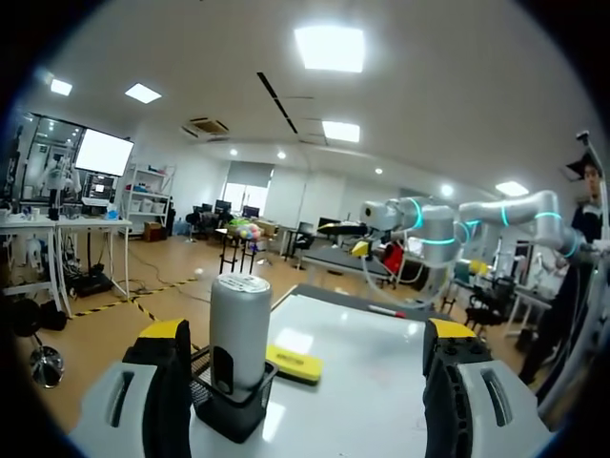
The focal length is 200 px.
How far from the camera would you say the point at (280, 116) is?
around 2.85 metres

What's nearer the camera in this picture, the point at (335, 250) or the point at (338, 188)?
the point at (335, 250)

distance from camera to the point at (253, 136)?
around 3.83 metres

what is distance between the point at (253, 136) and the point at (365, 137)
around 2.34 metres

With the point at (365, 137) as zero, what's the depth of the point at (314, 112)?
around -0.48 metres

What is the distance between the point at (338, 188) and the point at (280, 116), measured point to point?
around 2.40 metres

